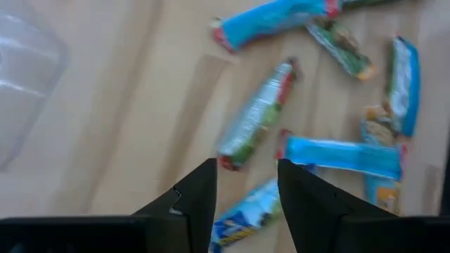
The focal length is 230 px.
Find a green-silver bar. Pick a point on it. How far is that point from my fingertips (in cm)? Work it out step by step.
Where the fingertips would meet: pixel (248, 168), depth ≈ 11.0 cm
Green-silver bar: pixel (256, 120), depth ≈ 21.7 cm
Ahead = object depth - fingertip depth = 21.7 - 11.0 = 10.7 cm
Right of the fingertips ≈ 1.8 cm
Down from the fingertips ≈ -2.6 cm
Total distance = √(ahead² + right² + down²) = √(10.7² + 1.8² + (-2.6)²) = 11.2 cm
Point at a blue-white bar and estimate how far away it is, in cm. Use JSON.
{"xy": [245, 210], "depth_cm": 21.2}
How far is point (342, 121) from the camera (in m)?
0.257
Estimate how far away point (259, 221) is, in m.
0.206
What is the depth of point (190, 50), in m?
0.240
